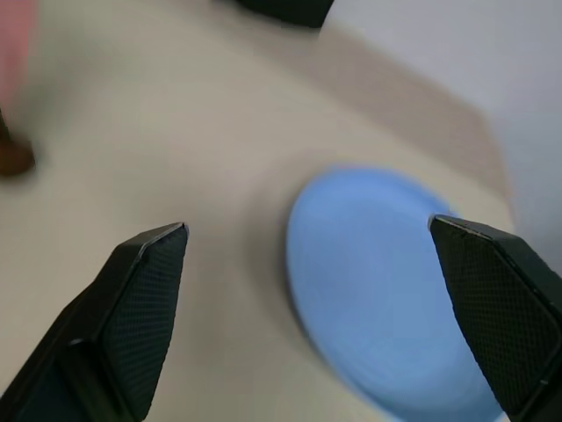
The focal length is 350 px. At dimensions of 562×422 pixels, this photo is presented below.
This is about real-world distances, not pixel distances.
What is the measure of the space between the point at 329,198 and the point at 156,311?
8.45 inches

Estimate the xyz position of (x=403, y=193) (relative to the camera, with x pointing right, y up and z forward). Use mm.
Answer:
(119, 16, 323)

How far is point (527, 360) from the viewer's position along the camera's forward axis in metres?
0.063

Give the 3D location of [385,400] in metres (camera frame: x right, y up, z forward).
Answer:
(0.064, -0.110, 0.200)

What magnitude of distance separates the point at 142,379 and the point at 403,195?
296 millimetres

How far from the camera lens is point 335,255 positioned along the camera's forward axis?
255mm

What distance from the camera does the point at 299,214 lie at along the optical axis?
0.253m

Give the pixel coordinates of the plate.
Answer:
(386, 290)

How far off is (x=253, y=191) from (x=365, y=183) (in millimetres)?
104

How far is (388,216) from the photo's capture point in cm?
30.9

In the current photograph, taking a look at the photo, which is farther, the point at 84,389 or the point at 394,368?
the point at 394,368

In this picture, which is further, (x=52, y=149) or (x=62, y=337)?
(x=52, y=149)

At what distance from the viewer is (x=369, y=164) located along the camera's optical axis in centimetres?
35.6

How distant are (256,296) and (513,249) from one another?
164 millimetres

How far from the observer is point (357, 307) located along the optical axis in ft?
0.774

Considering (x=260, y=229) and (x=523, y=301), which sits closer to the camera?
(x=523, y=301)

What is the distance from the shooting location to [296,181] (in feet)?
0.982

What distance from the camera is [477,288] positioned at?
78mm
